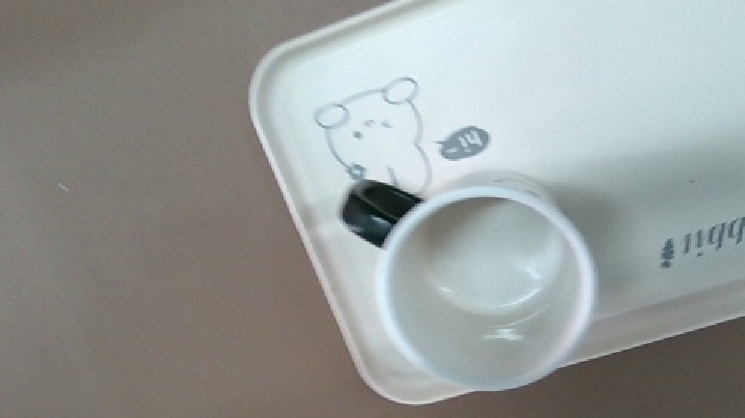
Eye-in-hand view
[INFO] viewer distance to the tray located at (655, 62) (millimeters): 303
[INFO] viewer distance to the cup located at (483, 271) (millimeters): 341
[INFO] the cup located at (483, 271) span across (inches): 4
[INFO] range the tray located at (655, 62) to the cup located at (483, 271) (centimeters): 15
